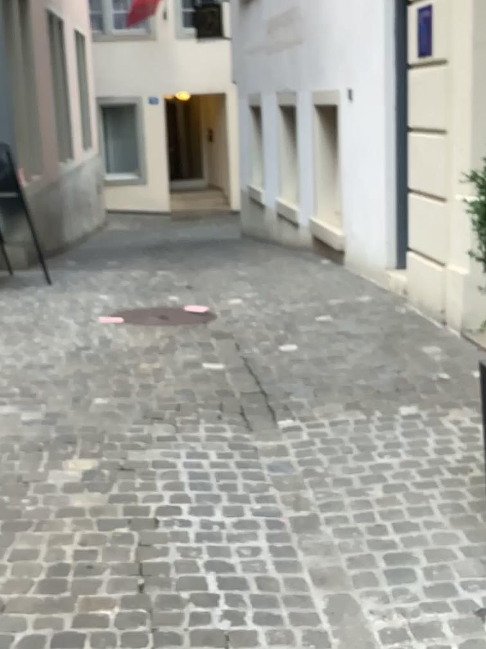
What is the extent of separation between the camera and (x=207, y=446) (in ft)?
13.5

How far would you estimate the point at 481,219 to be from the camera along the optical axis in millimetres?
2794

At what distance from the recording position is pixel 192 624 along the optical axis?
285cm

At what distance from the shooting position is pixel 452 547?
3249 millimetres

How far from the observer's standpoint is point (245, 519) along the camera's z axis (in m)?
3.50

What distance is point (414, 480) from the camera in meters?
3.76

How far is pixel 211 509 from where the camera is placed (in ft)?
11.7
